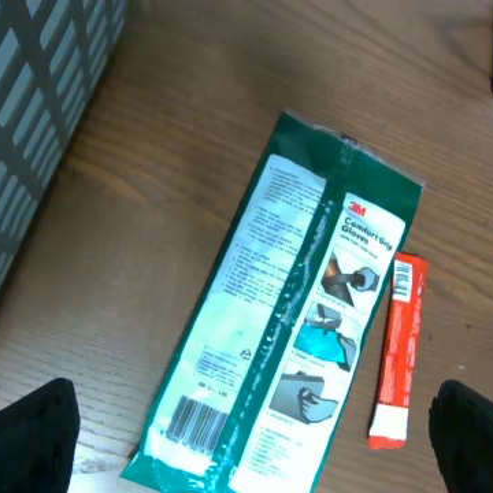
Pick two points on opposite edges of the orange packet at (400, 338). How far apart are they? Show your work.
Actual size ≈ 15.8 cm
Edge pixels: (386, 448), (411, 254)
Apparent size = √((411 − 386)² + (448 − 254)²) = 196 px
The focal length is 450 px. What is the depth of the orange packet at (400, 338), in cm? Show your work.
Distance = focal length × actual size ÷ apparent size = 450 × 15.8 ÷ 196 = 36.3 cm
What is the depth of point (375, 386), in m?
0.357
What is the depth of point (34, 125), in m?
0.206
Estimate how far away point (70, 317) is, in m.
0.319
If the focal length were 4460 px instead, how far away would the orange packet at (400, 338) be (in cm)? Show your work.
Distance = focal length × actual size ÷ apparent size = 4460 × 15.8 ÷ 196 = 359.5 cm
